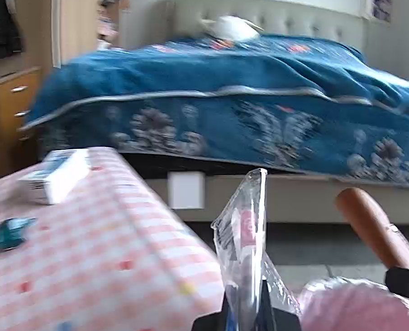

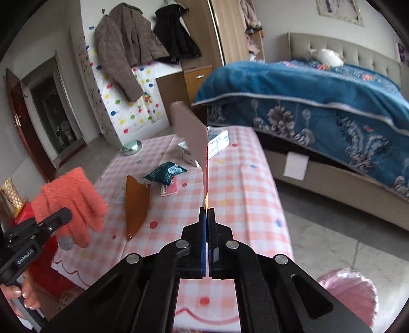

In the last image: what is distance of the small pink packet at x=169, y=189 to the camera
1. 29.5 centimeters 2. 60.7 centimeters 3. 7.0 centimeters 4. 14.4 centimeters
1
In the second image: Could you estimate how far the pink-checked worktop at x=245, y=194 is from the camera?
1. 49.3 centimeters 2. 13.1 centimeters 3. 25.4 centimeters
3
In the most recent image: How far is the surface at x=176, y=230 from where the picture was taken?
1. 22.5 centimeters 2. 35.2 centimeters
1
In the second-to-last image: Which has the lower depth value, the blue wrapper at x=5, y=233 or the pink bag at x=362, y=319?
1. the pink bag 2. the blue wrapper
2
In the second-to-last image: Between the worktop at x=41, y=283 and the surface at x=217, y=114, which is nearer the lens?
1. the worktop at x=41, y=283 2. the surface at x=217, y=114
1
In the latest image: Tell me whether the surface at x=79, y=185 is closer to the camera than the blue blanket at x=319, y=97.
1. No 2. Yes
2
